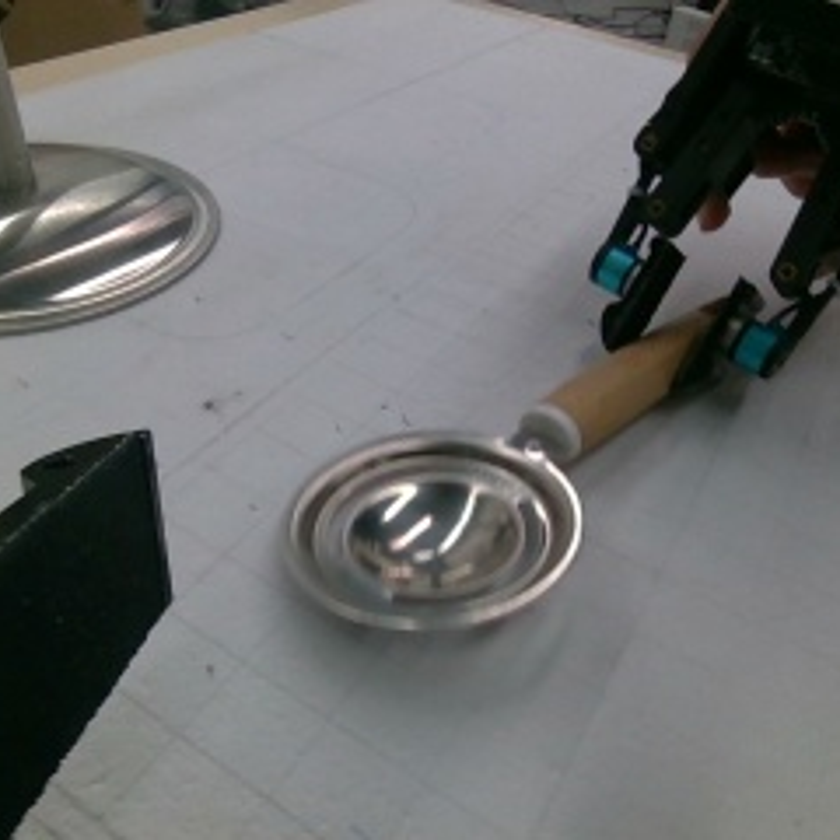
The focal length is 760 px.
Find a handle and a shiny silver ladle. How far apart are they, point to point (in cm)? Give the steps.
Handle: pixel (593, 407), depth ~ 22.0 cm
Shiny silver ladle: pixel (432, 523), depth ~ 20.1 cm
Difference across the image ~ 5.5 cm
Depth difference = 22.0 - 20.1 = 1.9 cm
Straight-line distance = sqrt(difference across the image**2 + depth difference**2) = sqrt(5.5**2 + 1.9**2) = 5.8 cm
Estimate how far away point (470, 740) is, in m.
0.160
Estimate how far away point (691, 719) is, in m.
0.170
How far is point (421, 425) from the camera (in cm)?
23.3
